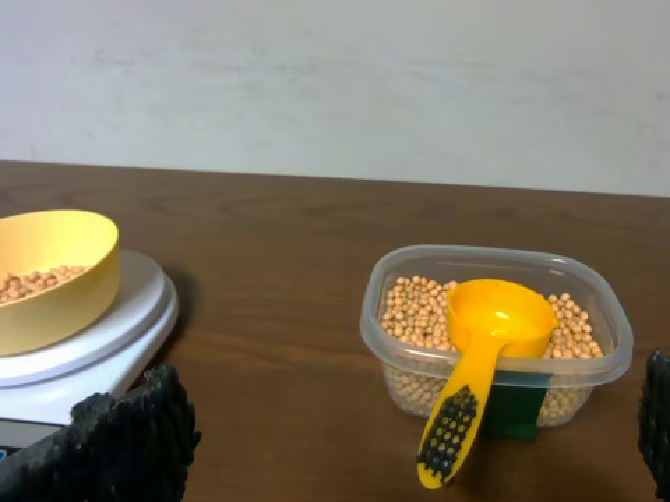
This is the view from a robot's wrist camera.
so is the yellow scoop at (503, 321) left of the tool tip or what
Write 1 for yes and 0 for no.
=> 0
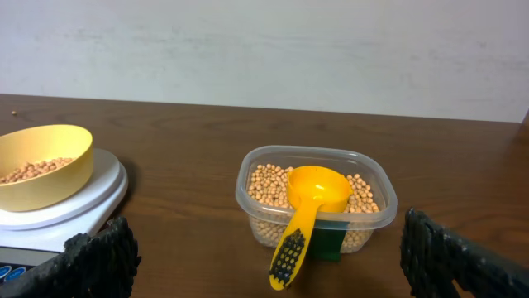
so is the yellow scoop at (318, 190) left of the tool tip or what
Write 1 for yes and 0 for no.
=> 0
